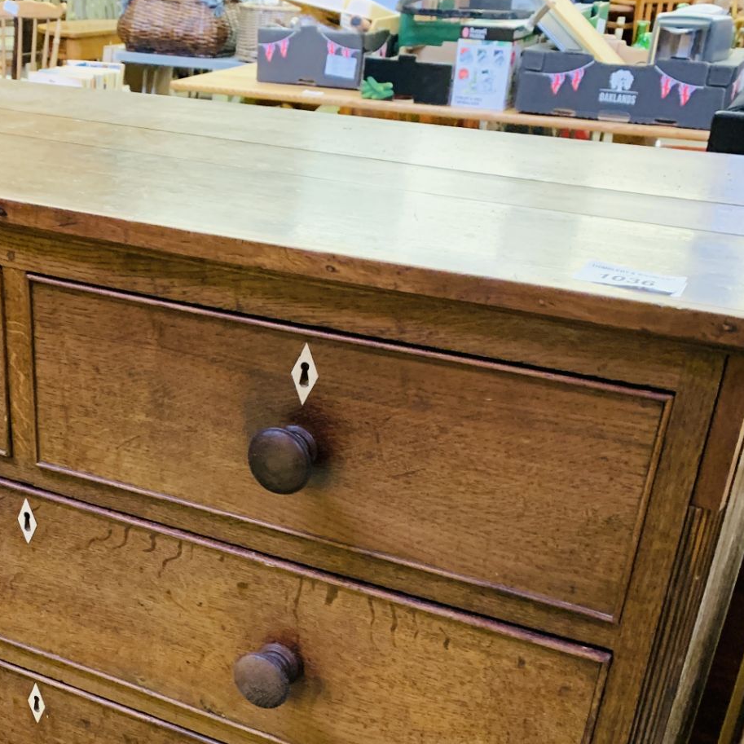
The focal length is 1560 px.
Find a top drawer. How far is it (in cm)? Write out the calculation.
Pixel: (366, 430)
Edges: (37, 365), (643, 510)
Size in the image = sqrt((643 - 37)^2 + (510 - 365)^2) = 623 px
Physical size: about 52.5 cm
Distance = focal length * physical size / size in the image = 1560 * 52.5 / 623 = 131.5 cm
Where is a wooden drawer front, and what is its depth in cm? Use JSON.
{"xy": [164, 609], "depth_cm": 146.1}
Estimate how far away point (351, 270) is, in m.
1.266
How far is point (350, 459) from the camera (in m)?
1.330
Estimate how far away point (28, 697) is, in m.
1.581
